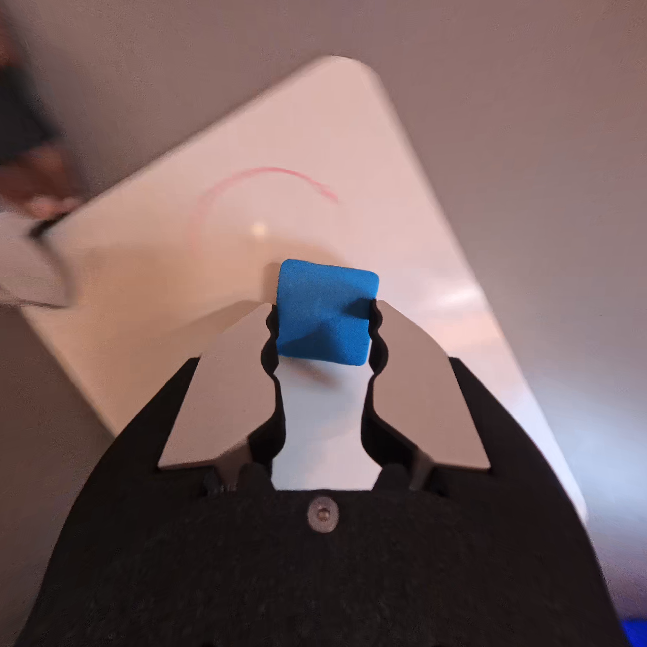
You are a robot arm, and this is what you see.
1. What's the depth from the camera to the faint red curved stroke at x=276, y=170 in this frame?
About 0.149 m.
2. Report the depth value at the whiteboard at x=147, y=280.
About 0.153 m.
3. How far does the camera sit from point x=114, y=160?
About 0.146 m.
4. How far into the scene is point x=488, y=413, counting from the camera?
About 0.073 m.
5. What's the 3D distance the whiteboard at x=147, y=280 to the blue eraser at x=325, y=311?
About 0.104 m.
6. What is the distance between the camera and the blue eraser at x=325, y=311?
About 0.135 m.
